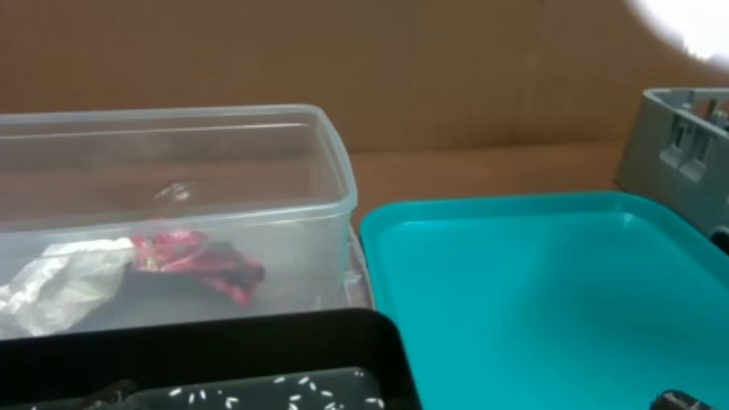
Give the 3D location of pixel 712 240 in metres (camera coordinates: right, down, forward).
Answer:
(0.309, 0.031, 0.440)

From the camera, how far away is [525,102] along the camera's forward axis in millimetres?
638

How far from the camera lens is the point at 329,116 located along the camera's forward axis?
60.9 cm

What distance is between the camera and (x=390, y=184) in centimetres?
55.8

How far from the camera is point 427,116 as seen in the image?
0.626 m

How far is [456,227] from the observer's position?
0.475 meters

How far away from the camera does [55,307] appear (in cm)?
32.5

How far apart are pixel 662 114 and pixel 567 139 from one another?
16.9 centimetres

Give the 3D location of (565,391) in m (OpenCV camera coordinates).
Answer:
(0.124, 0.115, 0.308)

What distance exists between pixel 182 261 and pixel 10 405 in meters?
0.125

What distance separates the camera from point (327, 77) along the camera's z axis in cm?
58.9

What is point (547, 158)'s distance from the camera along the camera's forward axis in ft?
2.061

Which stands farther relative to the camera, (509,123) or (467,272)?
(509,123)

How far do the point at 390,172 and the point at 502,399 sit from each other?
0.323 meters

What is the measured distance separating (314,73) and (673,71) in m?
0.458

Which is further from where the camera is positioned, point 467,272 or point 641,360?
point 467,272

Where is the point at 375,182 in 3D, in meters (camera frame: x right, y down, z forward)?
(0.013, -0.024, 0.562)

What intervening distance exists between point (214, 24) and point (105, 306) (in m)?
0.336

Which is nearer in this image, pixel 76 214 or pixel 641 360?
pixel 641 360

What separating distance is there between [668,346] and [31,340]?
39.2cm

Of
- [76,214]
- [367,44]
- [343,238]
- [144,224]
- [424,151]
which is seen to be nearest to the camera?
[144,224]

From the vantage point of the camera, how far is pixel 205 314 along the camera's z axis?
314 millimetres

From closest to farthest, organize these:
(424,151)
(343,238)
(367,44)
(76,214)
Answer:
(343,238), (76,214), (367,44), (424,151)
